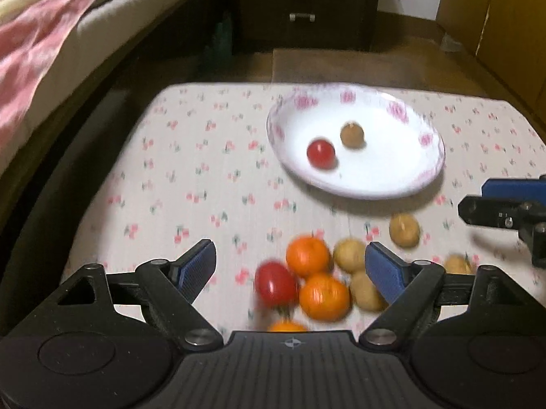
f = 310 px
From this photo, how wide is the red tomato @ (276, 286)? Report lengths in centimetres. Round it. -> Around 3 cm.
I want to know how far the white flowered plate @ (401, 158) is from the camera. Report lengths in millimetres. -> Around 307 mm.
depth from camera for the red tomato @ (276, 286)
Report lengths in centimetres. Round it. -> Around 19 cm.
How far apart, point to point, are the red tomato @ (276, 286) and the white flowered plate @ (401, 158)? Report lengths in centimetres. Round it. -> Around 19 cm.
